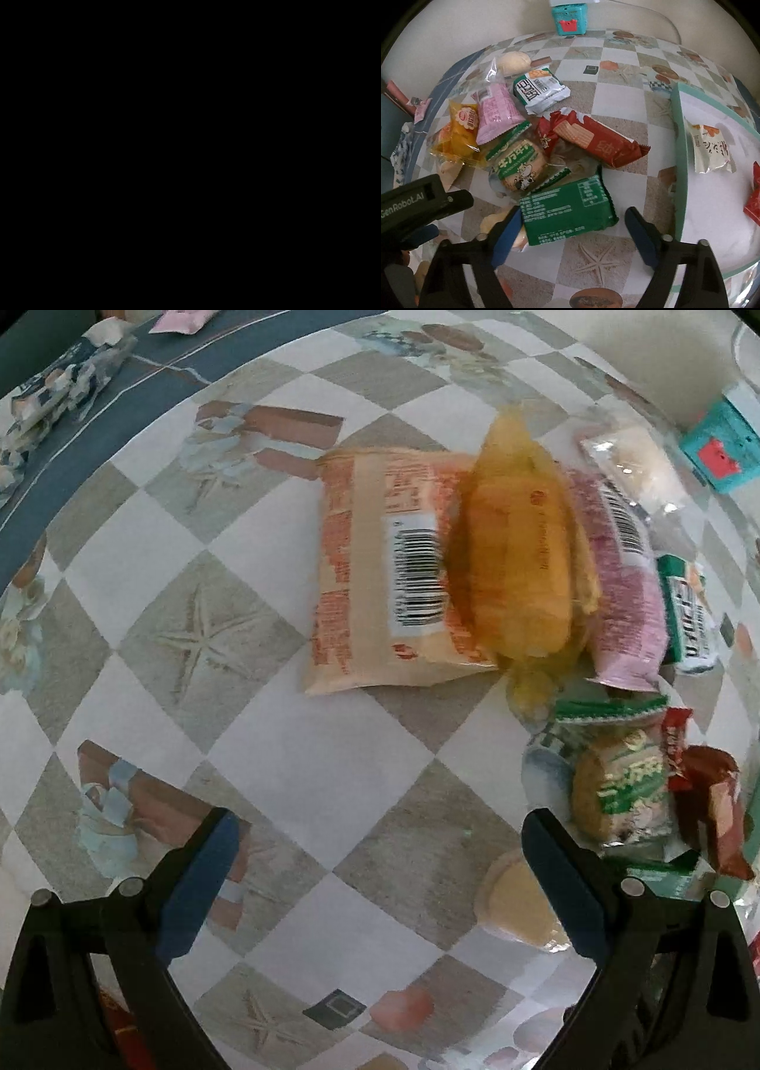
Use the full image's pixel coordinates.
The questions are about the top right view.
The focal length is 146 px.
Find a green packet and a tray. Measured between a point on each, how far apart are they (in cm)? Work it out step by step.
Green packet: pixel (568, 210), depth ≈ 10.3 cm
Tray: pixel (679, 166), depth ≈ 11.8 cm
Offset across the image ≈ 11.6 cm
Depth offset = 11.8 − 10.3 = 1.5 cm
Distance = √(offset across the image² + depth offset²) = √(11.6² + 1.5²) = 11.7 cm
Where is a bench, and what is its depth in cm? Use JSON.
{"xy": [618, 99], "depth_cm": 15.7}
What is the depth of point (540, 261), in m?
0.113
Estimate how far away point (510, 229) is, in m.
0.083
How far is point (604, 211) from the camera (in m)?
0.101
